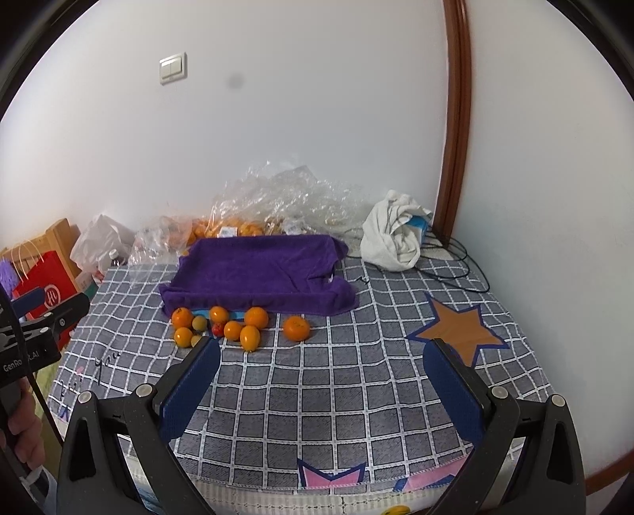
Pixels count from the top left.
**Question:** What is the depth value of point (476, 111)? (Unit: mm) No need to be exact.
**Answer:** 461 mm.

**Question:** Point (399, 362) is how far from the camera? (Unit: mm) No need to be exact.
**Answer:** 327 mm.

**Question:** Need the farther of point (469, 377) and point (322, 407) from the camera.
**Answer:** Point (322, 407).

**Question:** camera to point (279, 116) distance pls
(Unit: mm) No need to be exact.
**Answer:** 544 mm.

**Question:** From this vantage point, how far off is point (281, 80)? (Unit: mm) No need to be exact.
**Answer:** 486 mm.

**Question:** Quick one: depth of point (369, 303)? (Unit: mm) No need to be exact.
**Answer:** 429 mm.

**Question:** I need the actual distance from point (281, 80) to point (399, 362), not the on-screen one. (Unit: mm) No need to be exact.
**Answer:** 679 mm.

